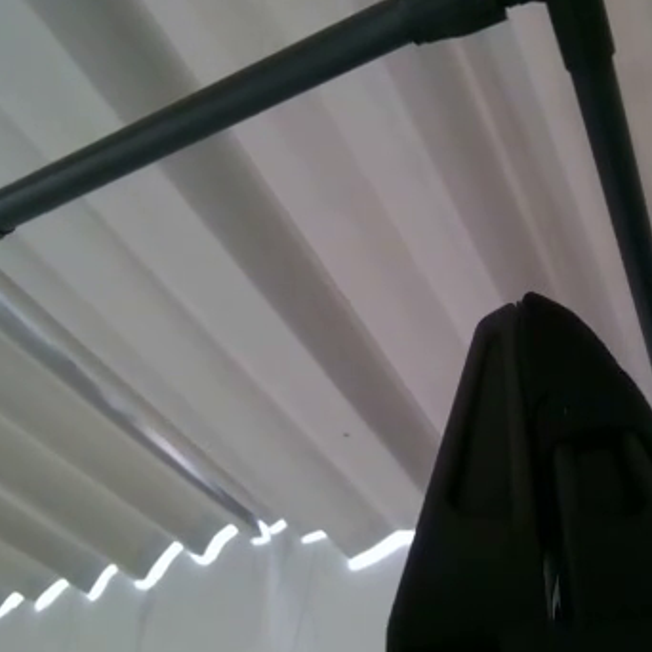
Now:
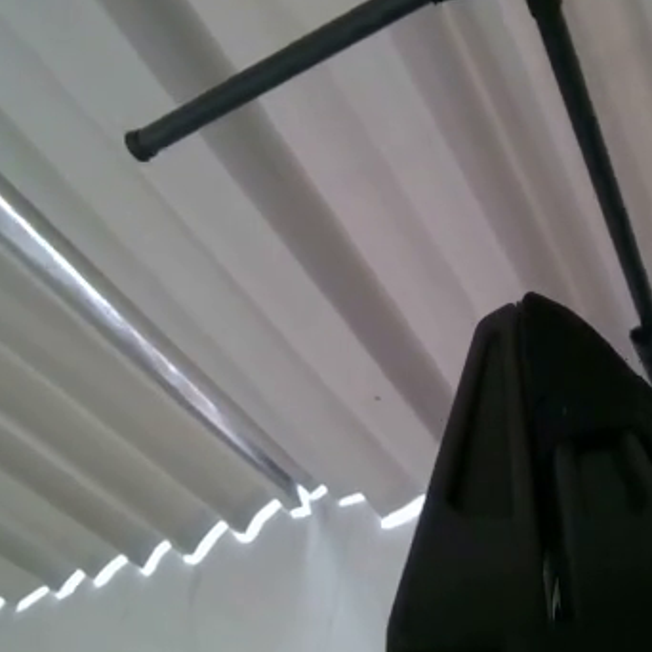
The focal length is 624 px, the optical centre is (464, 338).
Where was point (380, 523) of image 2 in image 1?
[346, 563]
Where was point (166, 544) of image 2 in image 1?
[114, 568]
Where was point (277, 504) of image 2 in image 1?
[236, 529]
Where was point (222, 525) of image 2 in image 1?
[177, 546]
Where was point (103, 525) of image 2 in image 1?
[43, 550]
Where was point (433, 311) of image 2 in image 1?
[414, 347]
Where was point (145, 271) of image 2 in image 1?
[79, 295]
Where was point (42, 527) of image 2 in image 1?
out of view
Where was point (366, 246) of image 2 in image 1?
[339, 276]
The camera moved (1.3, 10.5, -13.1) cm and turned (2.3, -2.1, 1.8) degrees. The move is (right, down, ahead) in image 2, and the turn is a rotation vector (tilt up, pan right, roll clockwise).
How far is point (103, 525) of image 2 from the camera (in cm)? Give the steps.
Same point in image 1: (43, 550)
Lens distortion: small
Corrected for the turn = (43, 550) rotated by (-2.3, 2.1, -1.8) degrees = (77, 586)
Disparity in y = 586 − 525 = 61 px
Pixels from centre = 586 − 338 = 248 px
Depth = (focal length × move down − pixels from centre × move ahead) ÷ disparity = (624 × 10.5 − 248 × (-13.1)) ÷ 61 = (6552 − (-3248.8)) ÷ 61 = 9800.8 ÷ 61 = 160.7 cm
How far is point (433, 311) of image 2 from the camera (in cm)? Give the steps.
Same point in image 1: (414, 347)
Lens distortion: small
Corrected for the turn = (414, 347) rotated by (-2.3, 2.1, -1.8) degrees = (438, 373)
Disparity in y = 373 − 311 = 62 px
Pixels from centre = 373 − 338 = 35 px
Depth = (focal length × move down − pixels from centre × move ahead) ÷ disparity = (624 × 10.5 − 35 × (-13.1)) ÷ 62 = (6552 − (-458.5)) ÷ 62 = 7010.5 ÷ 62 = 113.1 cm
